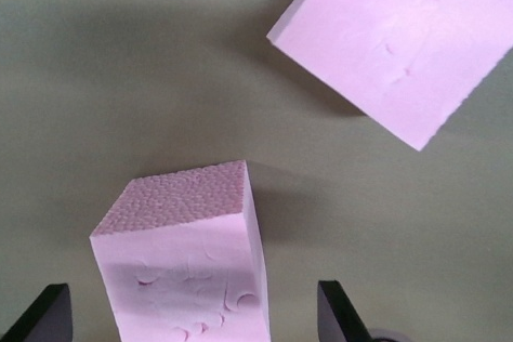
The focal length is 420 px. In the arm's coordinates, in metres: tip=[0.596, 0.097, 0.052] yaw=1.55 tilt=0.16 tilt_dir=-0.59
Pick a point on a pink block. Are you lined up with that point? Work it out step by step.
Pink block: at (188, 271)
Where the gripper would land: (194, 289)
Gap right in the picture ~ -0.001 m
Gap up in the picture ~ 0.010 m
Picture right, in the arm's axes = (cos(yaw), sin(yaw)) = (cos(1.55), sin(1.55)) = (0.021, 1.000)
Picture up, in the arm's axes = (-sin(yaw), cos(yaw)) = (-1.000, 0.021)
Move = gap right * picture right + gap up * picture up = -0.001 * (0.021, 1.000) + 0.010 * (-1.000, 0.021) = (-0.010, -0.001) m
Target = tip + move = (0.596, 0.097) + (-0.010, -0.001) = (0.586, 0.096) m
Distance to move = sqrt((-0.010)**2 + (-0.001)**2) = 0.010 m
Lined up (within 0.02 m)? 0.010 < 0.02, so yes
